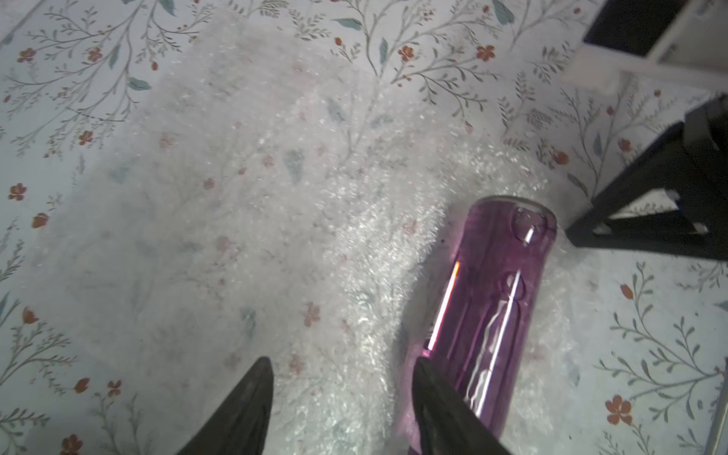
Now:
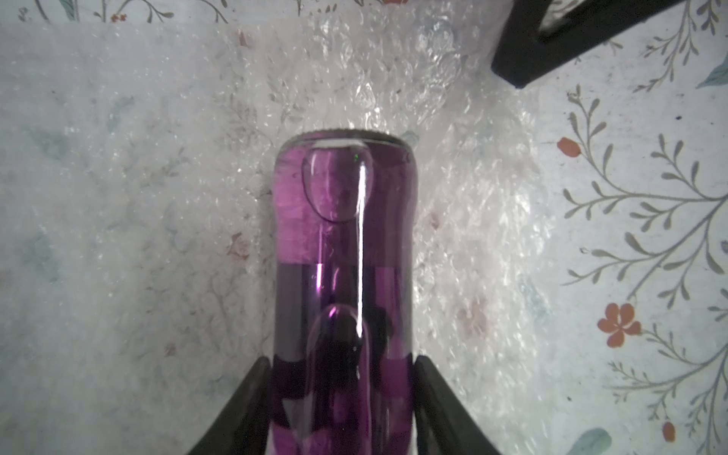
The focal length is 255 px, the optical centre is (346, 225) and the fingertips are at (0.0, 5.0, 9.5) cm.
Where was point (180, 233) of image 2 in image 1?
[382, 200]
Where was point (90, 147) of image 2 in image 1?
[355, 127]
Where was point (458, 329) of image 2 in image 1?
[530, 352]
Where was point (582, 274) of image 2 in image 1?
[607, 367]
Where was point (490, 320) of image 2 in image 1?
[546, 359]
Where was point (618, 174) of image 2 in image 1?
[650, 323]
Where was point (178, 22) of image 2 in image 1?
[436, 99]
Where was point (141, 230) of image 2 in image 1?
[360, 185]
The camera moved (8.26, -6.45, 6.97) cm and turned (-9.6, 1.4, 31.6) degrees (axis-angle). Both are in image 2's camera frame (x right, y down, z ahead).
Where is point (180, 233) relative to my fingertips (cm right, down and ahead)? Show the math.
In image 1: (382, 200)
Lens distortion: small
Corrected for the turn = (382, 200) rotated by (9.6, -1.4, -31.6) degrees = (346, 144)
Shift in x = 346 - 180 = 166 px
Pixels from centre = 346 - 346 = 0 px
Depth = (focal length * move right - pixels from centre * move ahead) / shift = (255 * 8.26 - 0 * 6.97) / 166 = (2106.3 - 0) / 166 = 2106.3 / 166 = 12.7 cm
Right of the camera = (x - centre x) * depth / focal length = (180 - 346) * 12.7 / 255 = -8.3 cm
Down from the camera = (y - centre y) * depth / focal length = (233 - 225) * 12.7 / 255 = 0.4 cm
From the fingertips = (right, down, depth) - fingertips = (-8.3, 0.4, 12.7) - (0.0, 5.0, 9.5) = (-8.3, -4.6, 3.2) cm
Between the fingers? no
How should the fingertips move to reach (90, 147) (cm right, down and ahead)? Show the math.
In image 1: (355, 127)
Lens distortion: small
Corrected for the turn = (355, 127) rotated by (9.6, -1.4, -31.6) degrees = (280, 89)
Shift in x = 280 - 90 = 190 px
Pixels from centre = 280 - 346 = -66 px
Depth = (focal length * move right - pixels from centre * move ahead) / shift = (255 * 8.26 - (-66) * 6.97) / 190 = (2106.3 - (-460.02)) / 190 = 2566.32 / 190 = 13.5 cm
Right of the camera ≈ -13.6 cm
Down from the camera ≈ -3.9 cm
From the fingertips = (right, down, depth) - fingertips = (-13.6, -3.9, 13.5) - (0.0, 5.0, 9.5) = (-13.6, -8.9, 4.0) cm
Between the fingers? no
